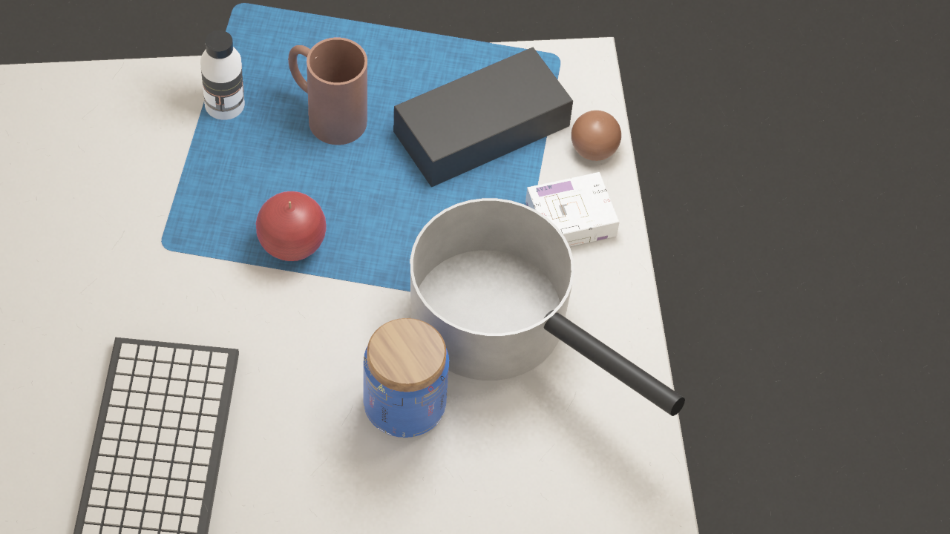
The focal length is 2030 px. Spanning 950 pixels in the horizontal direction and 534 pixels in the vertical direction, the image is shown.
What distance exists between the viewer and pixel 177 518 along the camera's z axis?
2.013 metres

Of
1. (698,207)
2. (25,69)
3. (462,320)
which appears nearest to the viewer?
(462,320)

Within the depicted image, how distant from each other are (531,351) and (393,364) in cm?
16.6

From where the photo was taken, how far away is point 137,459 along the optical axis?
2049mm

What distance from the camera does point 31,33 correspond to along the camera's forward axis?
3167 millimetres

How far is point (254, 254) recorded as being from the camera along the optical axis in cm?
220.6

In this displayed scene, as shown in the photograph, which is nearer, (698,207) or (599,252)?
(599,252)

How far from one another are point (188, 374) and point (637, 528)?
0.489 metres

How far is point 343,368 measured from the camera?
213.4 cm

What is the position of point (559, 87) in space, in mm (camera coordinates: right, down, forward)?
(96, -203, 2289)

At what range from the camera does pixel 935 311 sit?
2.964 meters

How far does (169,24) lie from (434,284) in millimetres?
1160

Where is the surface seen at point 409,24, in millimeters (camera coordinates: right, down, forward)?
(-104, -383, 3212)

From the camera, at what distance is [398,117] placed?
226.5cm

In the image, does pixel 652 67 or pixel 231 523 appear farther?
pixel 652 67

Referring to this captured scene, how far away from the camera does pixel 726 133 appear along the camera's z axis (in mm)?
3123

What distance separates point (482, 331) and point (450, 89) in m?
0.295
